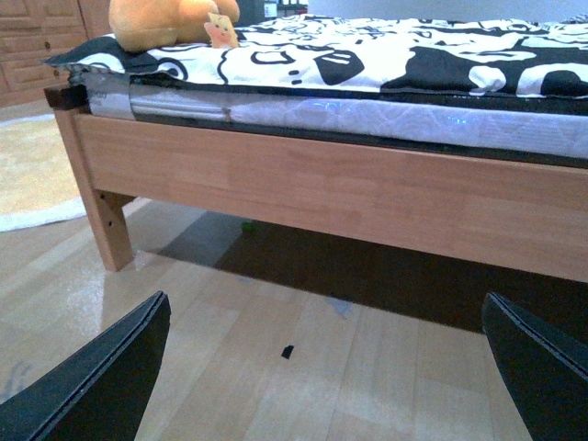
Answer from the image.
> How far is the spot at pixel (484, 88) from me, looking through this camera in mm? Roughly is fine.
The depth is 494 millimetres.
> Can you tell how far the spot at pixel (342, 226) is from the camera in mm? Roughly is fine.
Depth: 649 millimetres.
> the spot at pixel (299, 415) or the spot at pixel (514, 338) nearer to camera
The spot at pixel (514, 338) is closest.
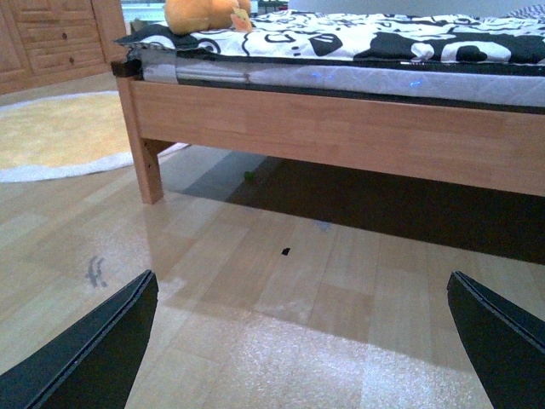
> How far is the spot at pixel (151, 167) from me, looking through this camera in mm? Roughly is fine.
The depth is 1098 millimetres.
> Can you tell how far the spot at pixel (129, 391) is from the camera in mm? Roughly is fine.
Depth: 84 millimetres.
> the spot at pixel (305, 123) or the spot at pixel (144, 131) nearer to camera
The spot at pixel (305, 123) is closest.
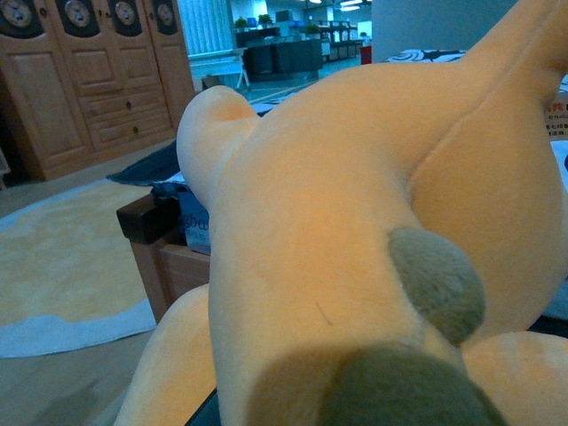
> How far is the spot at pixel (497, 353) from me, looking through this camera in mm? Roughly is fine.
The depth is 104 millimetres.
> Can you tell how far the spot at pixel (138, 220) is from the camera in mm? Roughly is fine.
Depth: 428 millimetres.
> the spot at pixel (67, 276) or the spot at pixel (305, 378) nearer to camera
The spot at pixel (305, 378) is closest.
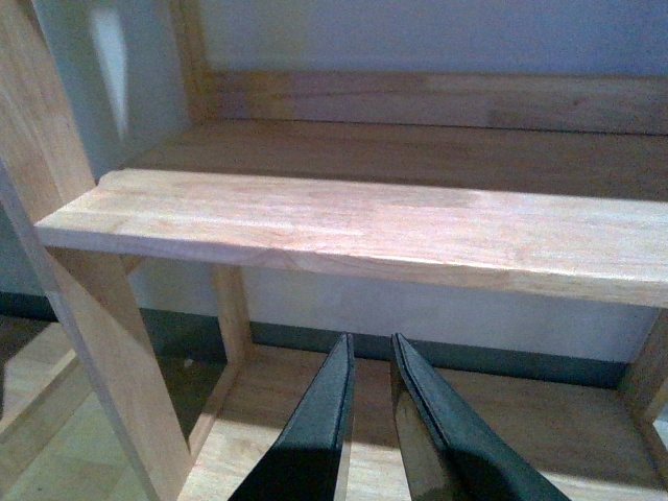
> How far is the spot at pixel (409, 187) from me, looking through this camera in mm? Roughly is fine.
The depth is 332 millimetres.
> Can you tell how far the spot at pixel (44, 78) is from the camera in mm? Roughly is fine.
Depth: 283 millimetres.
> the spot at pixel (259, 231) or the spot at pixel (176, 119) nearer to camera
The spot at pixel (259, 231) is closest.
